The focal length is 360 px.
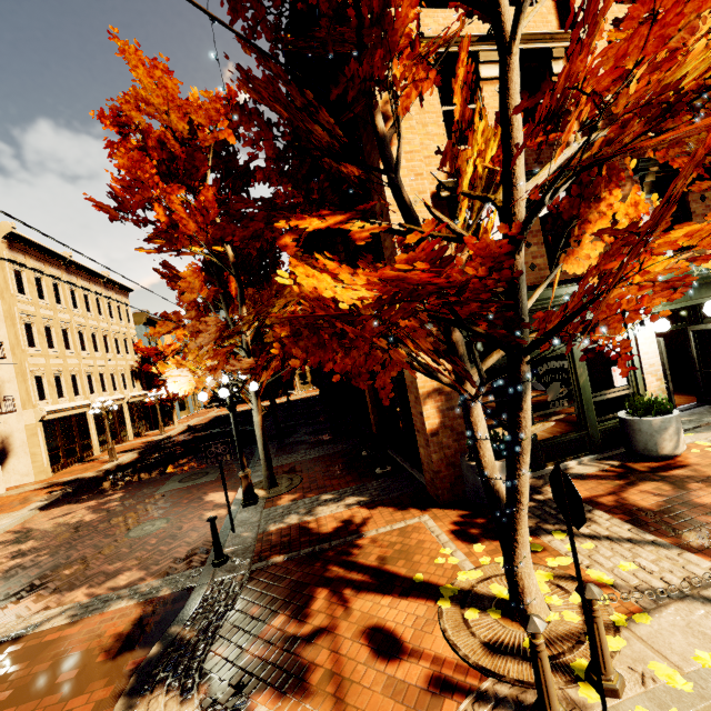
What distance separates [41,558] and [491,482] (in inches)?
429

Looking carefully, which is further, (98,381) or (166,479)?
(98,381)

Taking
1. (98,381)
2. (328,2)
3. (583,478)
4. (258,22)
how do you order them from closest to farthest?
1. (328,2)
2. (258,22)
3. (583,478)
4. (98,381)

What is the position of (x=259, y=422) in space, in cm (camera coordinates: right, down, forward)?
(-265, 185, 980)

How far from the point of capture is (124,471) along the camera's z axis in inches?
679

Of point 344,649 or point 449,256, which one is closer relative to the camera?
point 449,256

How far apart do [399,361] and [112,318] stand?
1339 inches

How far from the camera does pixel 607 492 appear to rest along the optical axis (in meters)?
6.36

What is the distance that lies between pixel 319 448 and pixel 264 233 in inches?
414

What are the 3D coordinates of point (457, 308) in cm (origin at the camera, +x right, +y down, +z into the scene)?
(82, -38, 288)

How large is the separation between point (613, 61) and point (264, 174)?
5053 mm

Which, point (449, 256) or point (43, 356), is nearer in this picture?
point (449, 256)

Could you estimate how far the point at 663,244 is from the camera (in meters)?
1.82

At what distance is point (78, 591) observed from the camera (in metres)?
6.76

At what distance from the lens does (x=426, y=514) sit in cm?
679

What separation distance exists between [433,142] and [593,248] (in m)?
4.97

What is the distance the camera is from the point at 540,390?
53.2 ft

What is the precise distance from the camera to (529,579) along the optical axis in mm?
3887

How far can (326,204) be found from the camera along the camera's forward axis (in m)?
5.17

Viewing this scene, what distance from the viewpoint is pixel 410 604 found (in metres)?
4.54

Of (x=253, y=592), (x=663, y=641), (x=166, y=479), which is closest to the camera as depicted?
(x=663, y=641)

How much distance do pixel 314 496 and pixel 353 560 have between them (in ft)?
10.6

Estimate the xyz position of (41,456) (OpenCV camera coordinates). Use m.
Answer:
(-16.53, 5.29, 18.72)
